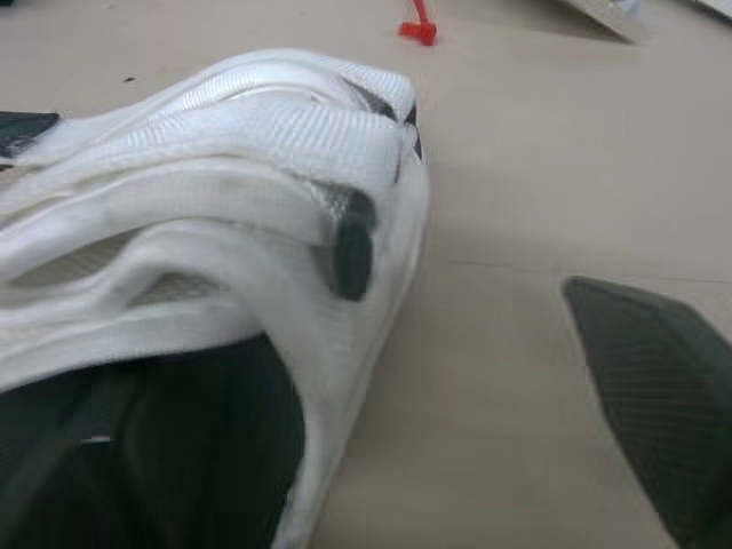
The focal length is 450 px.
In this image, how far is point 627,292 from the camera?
0.080 m

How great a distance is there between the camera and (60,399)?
56 millimetres

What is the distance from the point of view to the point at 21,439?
0.172 feet

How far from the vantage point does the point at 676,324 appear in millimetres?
65

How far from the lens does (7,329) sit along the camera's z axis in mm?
62

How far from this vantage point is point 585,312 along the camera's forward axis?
3.60 inches

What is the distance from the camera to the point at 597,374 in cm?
8.7

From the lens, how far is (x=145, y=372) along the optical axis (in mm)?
57
